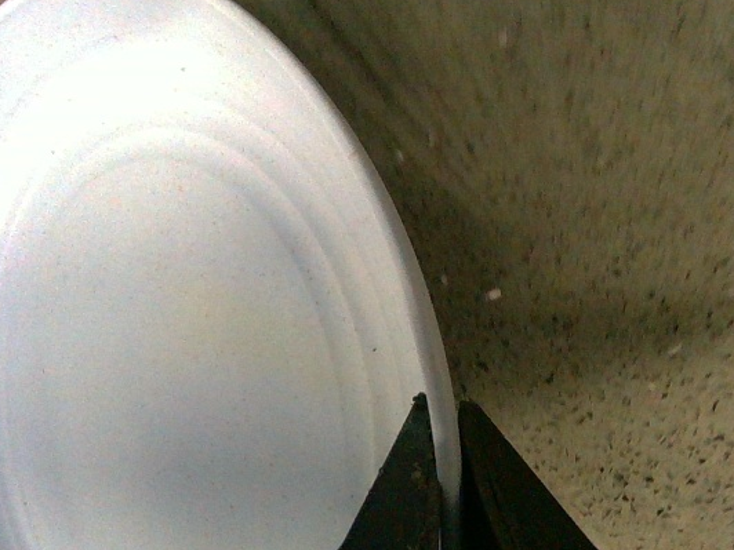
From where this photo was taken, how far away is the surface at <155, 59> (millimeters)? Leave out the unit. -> 142
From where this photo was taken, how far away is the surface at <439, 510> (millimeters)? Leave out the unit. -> 77
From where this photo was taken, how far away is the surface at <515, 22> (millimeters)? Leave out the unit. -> 171
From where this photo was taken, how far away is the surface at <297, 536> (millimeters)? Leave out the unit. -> 128
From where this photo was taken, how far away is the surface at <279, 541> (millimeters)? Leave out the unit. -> 131
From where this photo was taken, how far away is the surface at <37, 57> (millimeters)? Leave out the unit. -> 159
